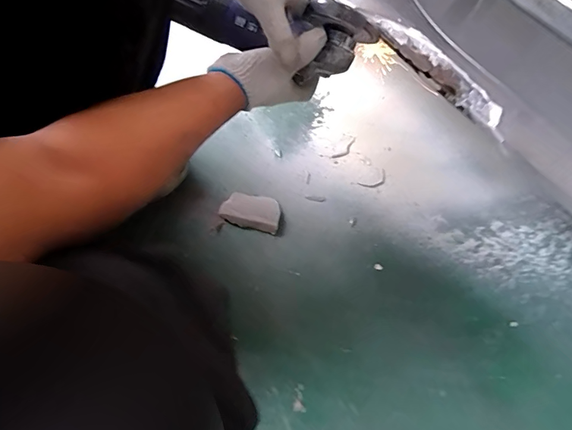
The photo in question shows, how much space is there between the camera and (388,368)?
0.572 meters

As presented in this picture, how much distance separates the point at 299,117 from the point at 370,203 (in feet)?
0.766

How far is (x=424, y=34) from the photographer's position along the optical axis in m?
0.455

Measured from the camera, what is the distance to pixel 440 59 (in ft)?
1.485

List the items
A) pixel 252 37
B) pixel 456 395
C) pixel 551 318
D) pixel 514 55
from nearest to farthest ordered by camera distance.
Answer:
1. pixel 514 55
2. pixel 252 37
3. pixel 456 395
4. pixel 551 318

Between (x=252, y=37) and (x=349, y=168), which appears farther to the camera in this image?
(x=349, y=168)

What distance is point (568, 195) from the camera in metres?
0.399

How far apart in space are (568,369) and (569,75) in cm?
45.7

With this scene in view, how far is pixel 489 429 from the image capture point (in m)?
0.535

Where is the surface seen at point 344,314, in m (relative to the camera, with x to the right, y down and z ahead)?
(0.091, 0.155, 0.603)

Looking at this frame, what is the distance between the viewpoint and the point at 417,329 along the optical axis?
1.967ft

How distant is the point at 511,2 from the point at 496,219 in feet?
1.455

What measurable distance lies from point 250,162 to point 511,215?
487mm

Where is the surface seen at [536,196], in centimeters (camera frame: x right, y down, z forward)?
(46.5, -3.4, 71.7)

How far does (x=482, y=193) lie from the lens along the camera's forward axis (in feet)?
2.340

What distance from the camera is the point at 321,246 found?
0.653 metres

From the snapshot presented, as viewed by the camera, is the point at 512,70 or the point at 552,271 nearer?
the point at 512,70

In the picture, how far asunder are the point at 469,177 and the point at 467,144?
0.090 m

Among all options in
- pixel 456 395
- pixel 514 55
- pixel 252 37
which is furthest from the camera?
pixel 456 395

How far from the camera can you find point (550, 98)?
1.202 feet

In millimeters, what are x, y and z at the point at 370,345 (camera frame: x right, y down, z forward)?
(128, 198, 586)

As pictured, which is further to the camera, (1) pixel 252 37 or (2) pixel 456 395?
(2) pixel 456 395

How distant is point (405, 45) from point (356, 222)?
11.75 inches
